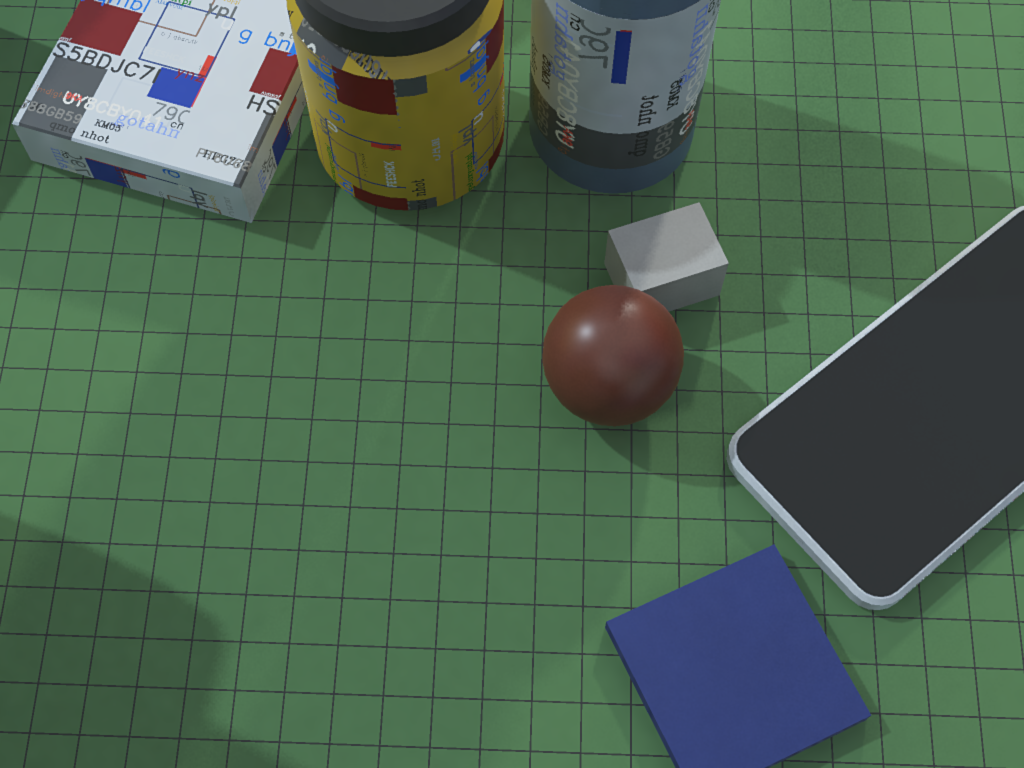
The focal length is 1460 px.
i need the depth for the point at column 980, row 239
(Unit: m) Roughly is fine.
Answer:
Looks like 0.48 metres.
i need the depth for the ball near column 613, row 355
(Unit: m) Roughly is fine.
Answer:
Looks like 0.42 metres.
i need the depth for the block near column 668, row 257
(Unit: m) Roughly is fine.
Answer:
Looks like 0.46 metres.
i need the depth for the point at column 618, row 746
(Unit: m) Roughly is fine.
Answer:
Looks like 0.42 metres.
